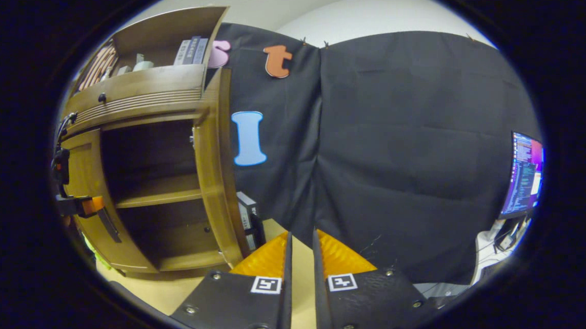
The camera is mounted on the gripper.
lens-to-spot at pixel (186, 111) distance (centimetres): 29.1
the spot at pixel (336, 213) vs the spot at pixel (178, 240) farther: spot at pixel (336, 213)
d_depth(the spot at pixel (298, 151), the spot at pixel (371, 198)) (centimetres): 21.4
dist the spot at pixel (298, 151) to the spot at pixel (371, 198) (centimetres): 52.1
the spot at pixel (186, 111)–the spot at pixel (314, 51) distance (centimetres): 105.4
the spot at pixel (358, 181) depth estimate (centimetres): 82.8
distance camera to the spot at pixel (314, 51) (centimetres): 89.8
